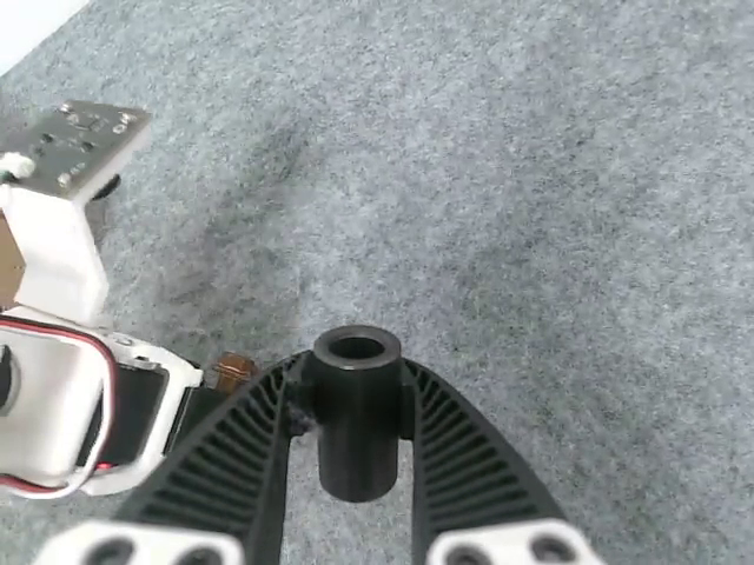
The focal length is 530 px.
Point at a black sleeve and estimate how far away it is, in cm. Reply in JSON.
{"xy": [356, 406], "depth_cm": 11.4}
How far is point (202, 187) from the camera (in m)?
0.305
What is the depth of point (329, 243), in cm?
26.5
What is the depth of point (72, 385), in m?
0.170
